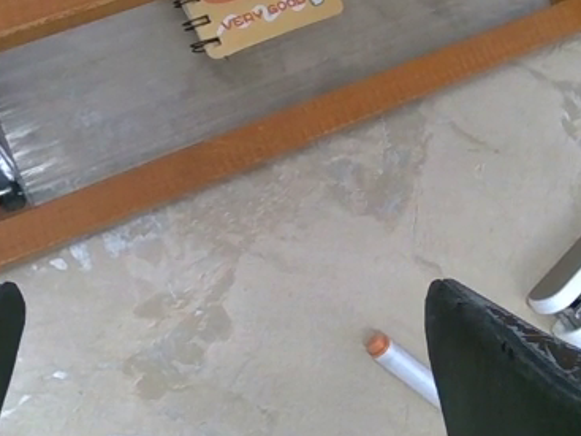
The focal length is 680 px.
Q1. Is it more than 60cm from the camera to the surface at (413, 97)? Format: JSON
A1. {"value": false}

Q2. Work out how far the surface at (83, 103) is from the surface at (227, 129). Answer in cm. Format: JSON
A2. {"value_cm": 7.5}

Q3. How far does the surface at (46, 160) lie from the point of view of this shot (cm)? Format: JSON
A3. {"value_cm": 33.0}

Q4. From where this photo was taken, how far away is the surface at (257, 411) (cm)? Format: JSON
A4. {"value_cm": 34.5}

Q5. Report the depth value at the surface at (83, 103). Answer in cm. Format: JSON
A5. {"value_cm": 34.1}

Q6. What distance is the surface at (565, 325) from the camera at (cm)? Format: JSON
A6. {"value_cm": 38.3}

